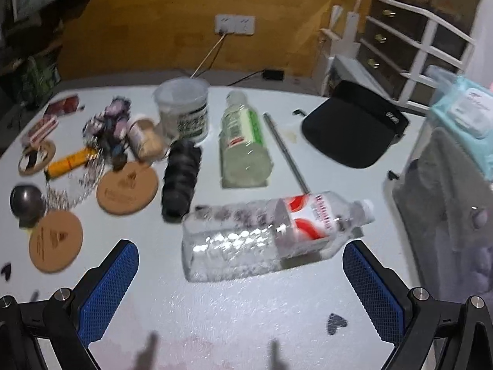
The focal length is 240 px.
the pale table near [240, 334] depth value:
204 millimetres
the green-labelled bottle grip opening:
63 millimetres
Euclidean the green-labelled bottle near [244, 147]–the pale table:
221 millimetres
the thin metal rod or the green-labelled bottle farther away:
The thin metal rod
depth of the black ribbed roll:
291 millimetres
